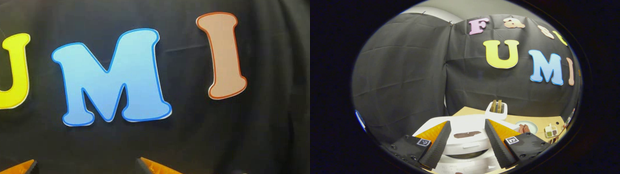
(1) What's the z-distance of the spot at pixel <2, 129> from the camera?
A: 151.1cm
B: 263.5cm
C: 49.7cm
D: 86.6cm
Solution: C
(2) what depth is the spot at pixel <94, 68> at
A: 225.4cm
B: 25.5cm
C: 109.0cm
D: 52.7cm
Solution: D
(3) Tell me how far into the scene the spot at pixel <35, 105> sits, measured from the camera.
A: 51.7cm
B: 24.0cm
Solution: A
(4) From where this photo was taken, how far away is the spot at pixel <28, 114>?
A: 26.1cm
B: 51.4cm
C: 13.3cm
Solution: B
